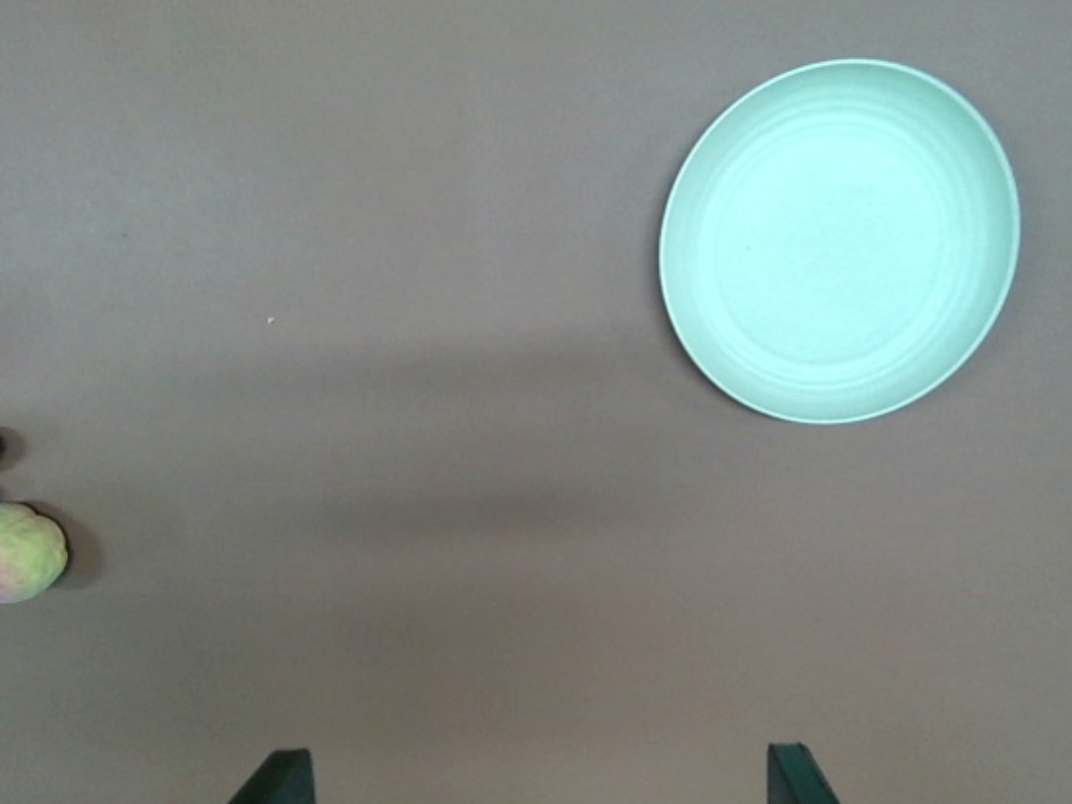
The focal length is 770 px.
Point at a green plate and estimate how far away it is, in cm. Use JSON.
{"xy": [840, 239], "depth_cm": 50.4}
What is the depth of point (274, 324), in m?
0.560
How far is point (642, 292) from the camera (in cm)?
53.1
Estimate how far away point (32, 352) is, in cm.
58.3
